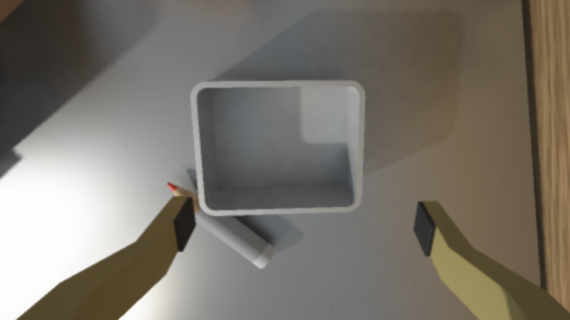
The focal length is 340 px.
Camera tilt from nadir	17°
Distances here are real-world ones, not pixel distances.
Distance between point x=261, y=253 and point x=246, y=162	2.7 in
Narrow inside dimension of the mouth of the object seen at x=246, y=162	3.0 in
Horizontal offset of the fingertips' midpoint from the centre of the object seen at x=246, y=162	0.6 in
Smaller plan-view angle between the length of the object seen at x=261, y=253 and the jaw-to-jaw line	41°
